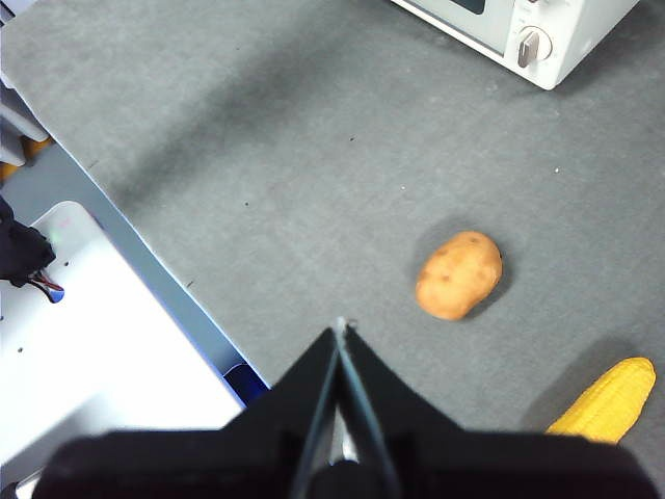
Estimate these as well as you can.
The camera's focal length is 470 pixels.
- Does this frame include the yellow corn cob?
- Yes.
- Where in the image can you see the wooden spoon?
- No wooden spoon in this image.
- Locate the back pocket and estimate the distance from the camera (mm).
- Can't see any back pocket.
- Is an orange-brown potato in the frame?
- Yes.
